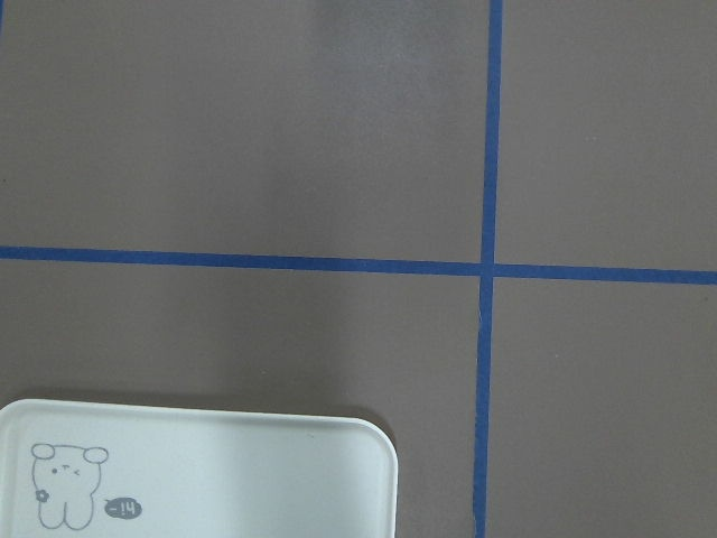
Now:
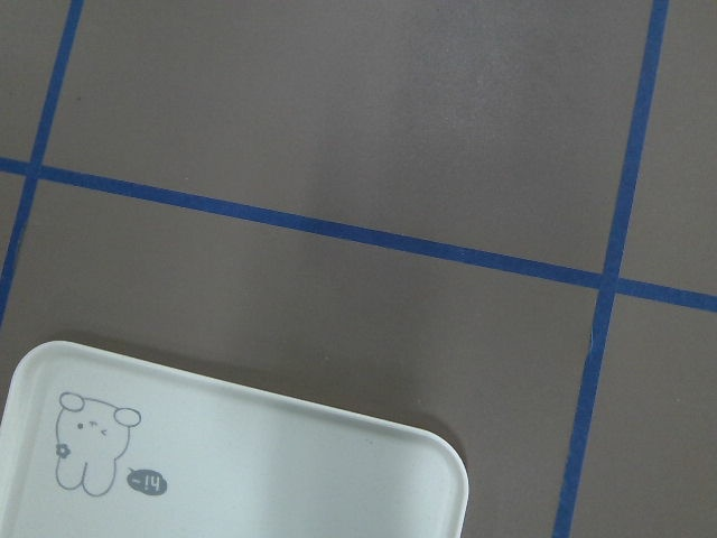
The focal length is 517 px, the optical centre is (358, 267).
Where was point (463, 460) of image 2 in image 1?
[389, 437]
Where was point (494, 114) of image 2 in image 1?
[372, 142]
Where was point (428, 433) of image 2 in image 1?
[357, 420]
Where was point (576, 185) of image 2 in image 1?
[448, 192]
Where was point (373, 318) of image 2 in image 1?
[298, 332]
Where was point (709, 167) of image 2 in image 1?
[552, 161]
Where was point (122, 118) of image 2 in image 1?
[47, 191]
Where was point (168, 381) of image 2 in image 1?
[127, 417]
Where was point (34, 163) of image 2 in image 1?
out of view
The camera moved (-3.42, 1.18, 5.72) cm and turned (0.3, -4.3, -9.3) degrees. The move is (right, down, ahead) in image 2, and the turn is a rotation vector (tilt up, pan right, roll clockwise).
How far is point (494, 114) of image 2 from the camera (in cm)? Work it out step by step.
Same point in image 1: (372, 142)
Lens distortion: small
Without the rotation = (372, 142) rotated by (-0.3, 4.3, 9.3) degrees = (431, 151)
Shift in x = 431 - 494 = -63 px
Pixels from centre = 431 - 358 = 73 px
Depth = (focal length · move right - pixels from centre · move ahead) / shift = (517 · (-3.42) - 73 · 5.72) / (-63) = (-1768.14 - 417.56) / (-63) = -2185.7 / (-63) = 34.7 cm
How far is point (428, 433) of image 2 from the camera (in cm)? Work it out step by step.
Same point in image 1: (357, 420)
Lens distortion: small
Without the rotation = (357, 420) rotated by (-0.3, 4.3, 9.3) degrees = (371, 424)
Shift in x = 371 - 428 = -57 px
Pixels from centre = 371 - 358 = 13 px
Depth = (focal length · move right - pixels from centre · move ahead) / shift = (517 · (-3.42) - 13 · 5.72) / (-57) = (-1768.14 - 74.36) / (-57) = -1842.5 / (-57) = 32.3 cm
